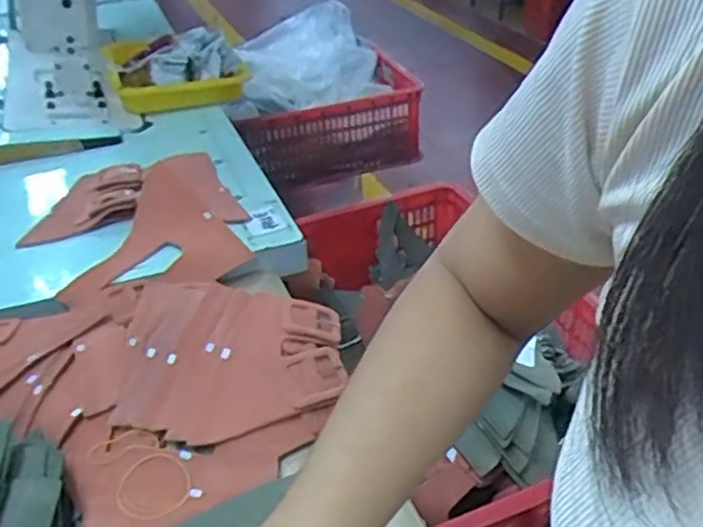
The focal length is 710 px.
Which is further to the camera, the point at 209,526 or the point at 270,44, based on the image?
the point at 270,44

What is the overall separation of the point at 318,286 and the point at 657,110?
89.4 centimetres

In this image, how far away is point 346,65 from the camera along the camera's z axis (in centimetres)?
157.8

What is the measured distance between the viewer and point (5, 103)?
98.2cm

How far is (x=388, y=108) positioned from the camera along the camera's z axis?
5.032 feet

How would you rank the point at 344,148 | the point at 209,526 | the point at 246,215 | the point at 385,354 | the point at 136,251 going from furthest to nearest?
the point at 344,148
the point at 246,215
the point at 136,251
the point at 209,526
the point at 385,354

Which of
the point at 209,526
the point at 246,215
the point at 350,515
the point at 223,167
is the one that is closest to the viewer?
the point at 350,515

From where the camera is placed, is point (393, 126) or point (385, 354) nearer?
point (385, 354)

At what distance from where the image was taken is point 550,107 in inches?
10.35

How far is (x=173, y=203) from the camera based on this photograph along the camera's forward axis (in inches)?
29.08

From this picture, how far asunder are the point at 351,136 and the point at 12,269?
954 millimetres

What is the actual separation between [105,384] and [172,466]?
3.66 inches

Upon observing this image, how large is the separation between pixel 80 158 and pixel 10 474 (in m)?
0.544

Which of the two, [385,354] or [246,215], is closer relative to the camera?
[385,354]

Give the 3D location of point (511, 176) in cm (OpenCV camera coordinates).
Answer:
(6.6, -3.6, 29.6)

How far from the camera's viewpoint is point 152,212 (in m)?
0.724

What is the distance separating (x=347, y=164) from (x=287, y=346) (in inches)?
42.19

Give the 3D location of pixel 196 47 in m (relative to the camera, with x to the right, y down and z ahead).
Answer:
(-0.216, -0.300, 0.993)

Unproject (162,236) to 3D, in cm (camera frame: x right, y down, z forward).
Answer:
(-18.6, -2.7, 70.2)

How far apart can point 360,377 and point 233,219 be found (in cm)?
40.6

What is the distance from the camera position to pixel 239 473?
20.30 inches

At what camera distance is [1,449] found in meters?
0.455

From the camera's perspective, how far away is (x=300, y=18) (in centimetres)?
165.4
